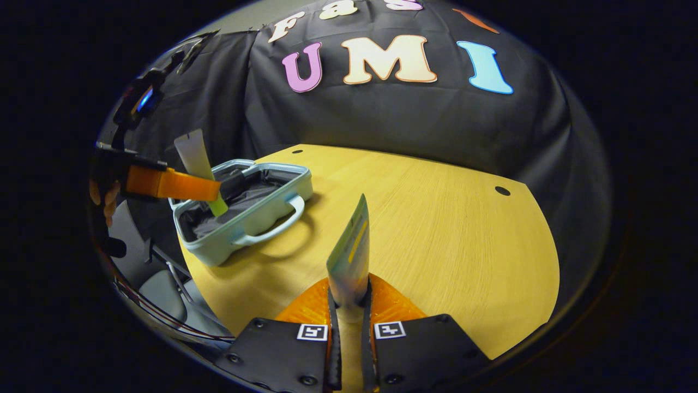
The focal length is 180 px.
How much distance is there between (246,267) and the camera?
25.1 centimetres

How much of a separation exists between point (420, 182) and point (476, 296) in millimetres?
381

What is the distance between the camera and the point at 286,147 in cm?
96.8

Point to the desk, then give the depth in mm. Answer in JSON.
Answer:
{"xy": [463, 245], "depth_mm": 262}

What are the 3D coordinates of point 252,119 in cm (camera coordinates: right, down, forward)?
(-63.6, -60.9, 90.5)

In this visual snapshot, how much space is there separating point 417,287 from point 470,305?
3.79 inches

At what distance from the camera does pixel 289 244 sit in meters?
0.304

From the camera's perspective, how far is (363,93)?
584 mm

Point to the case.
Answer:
[239, 210]

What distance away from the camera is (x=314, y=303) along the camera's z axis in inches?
3.65

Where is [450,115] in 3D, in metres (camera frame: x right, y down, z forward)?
(0.371, -0.355, 0.490)

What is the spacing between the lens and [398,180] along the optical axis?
1.608 ft

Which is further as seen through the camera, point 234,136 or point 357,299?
point 234,136

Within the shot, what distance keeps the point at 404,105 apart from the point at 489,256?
0.620 metres

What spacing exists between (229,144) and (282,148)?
39.2 centimetres

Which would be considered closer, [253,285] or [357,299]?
[357,299]

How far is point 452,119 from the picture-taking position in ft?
1.624

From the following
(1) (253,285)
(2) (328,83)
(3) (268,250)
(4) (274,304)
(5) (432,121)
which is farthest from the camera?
(2) (328,83)

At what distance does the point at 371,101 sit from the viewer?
595 millimetres
